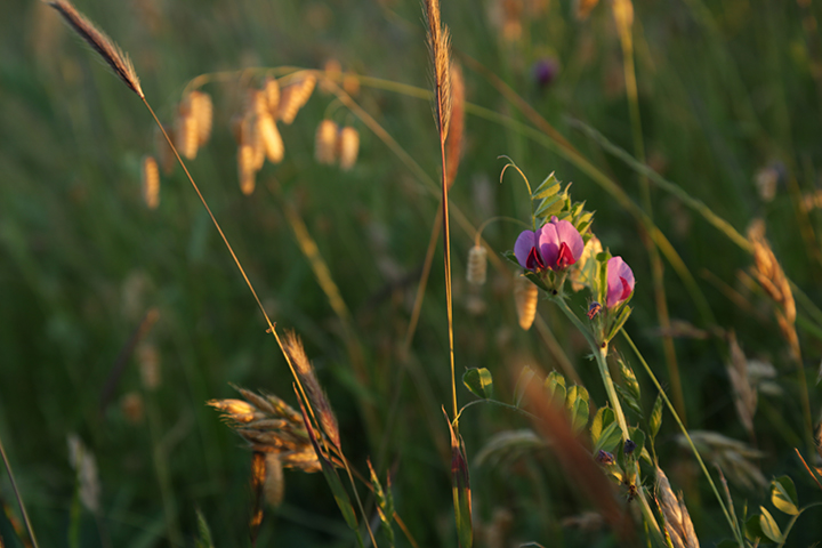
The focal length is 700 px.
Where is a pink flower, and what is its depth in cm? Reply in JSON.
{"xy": [549, 247], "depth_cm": 18.0}
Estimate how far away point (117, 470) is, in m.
0.414
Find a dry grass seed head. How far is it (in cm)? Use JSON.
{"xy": [456, 125], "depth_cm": 28.3}
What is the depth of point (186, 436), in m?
0.419
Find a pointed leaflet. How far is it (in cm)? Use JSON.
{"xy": [578, 408], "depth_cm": 18.9}
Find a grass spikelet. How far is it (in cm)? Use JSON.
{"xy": [774, 284], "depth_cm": 24.0}
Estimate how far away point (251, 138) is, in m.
0.316
